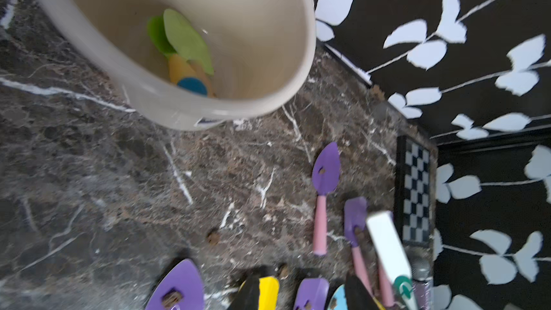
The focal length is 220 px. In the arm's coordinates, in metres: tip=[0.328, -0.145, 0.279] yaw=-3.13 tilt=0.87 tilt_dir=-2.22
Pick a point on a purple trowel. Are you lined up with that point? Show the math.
Purple trowel: pixel (327, 166)
Going straight down, the gripper lands at: (188, 229)
Error right in the image: about 0.254 m
Error up in the image: about 0.106 m
Image right, in the arm's axes = (cos(yaw), sin(yaw)) = (cos(-3.13), sin(-3.13)) = (-1.000, -0.012)
Image up, in the arm's axes = (-sin(yaw), cos(yaw)) = (0.012, -1.000)
Move = error right * image right + error up * image up = 0.254 * (-1.000, -0.012) + 0.106 * (0.012, -1.000) = (-0.253, -0.109) m
Goal = tip + move = (0.328, -0.145) + (-0.253, -0.109) = (0.075, -0.254) m
Distance to move = sqrt((-0.253)^2 + (-0.109)^2) = 0.275 m
Lined up (within 0.02 m)? 0.275 >= 0.02, so no
